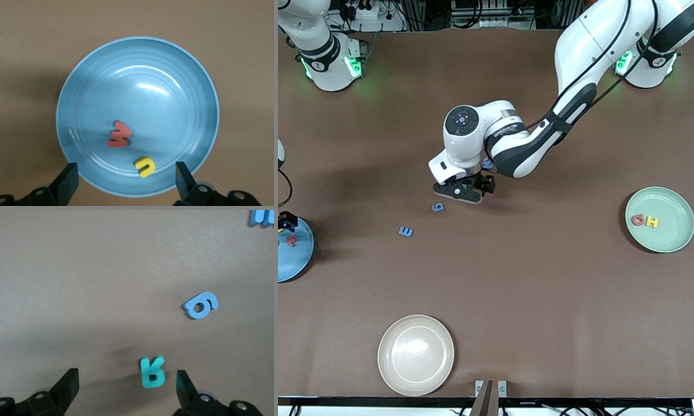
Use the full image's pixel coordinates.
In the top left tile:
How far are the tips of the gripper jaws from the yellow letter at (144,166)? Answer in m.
0.069 metres
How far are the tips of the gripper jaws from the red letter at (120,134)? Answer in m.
0.052 metres
